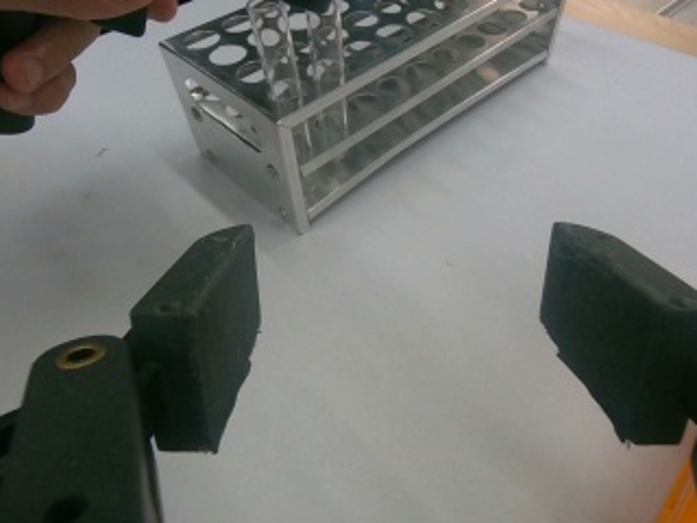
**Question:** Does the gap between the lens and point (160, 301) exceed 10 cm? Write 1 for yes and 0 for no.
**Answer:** 0

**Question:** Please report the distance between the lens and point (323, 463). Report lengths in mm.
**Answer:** 184 mm

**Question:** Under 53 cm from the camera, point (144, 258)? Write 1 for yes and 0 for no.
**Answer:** 1

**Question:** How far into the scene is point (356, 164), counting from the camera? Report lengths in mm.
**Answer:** 263 mm

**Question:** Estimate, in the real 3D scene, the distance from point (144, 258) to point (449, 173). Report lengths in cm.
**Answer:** 17.8 cm

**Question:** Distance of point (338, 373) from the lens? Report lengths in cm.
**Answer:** 20.7 cm

